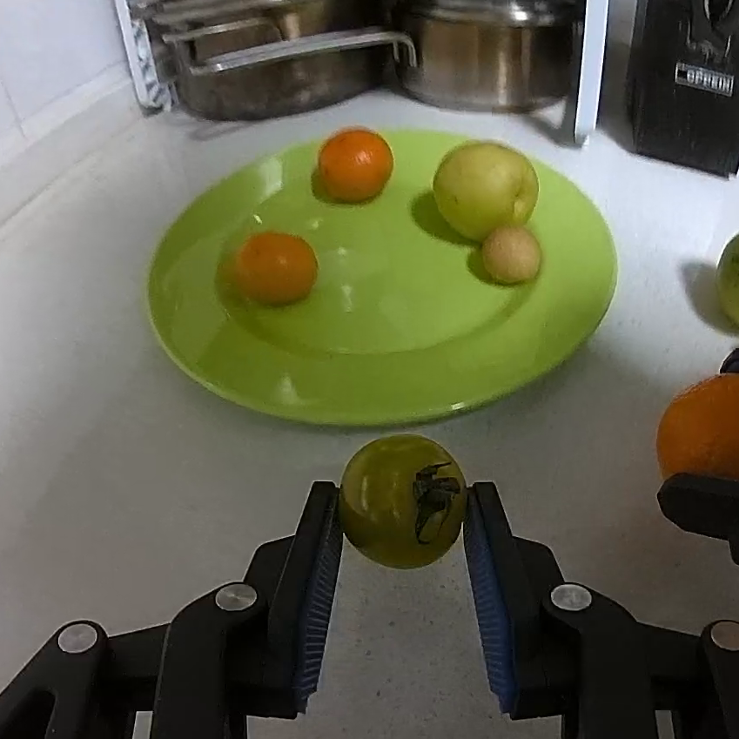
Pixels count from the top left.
**To pass between the black knife block near column 691, row 74 and the fruit near column 400, row 487 without going around either, which side of the black knife block near column 691, row 74 should the fingers skim past, right or left?
Options: right | left**
left

**To push the fruit near column 400, row 487 toward the black knife block near column 691, row 74, should I put my hand on the right or left side of the fruit near column 400, row 487, as seen from the camera?
Options: right | left**
left

**Is it false that the black knife block near column 691, row 74 is closer to the camera than the fruit near column 400, row 487?
Options: yes | no**
yes

**Which of the black knife block near column 691, row 74 or the fruit near column 400, row 487 sits with a smaller gap to the image's upper border?
Options: the black knife block | the fruit**
the black knife block

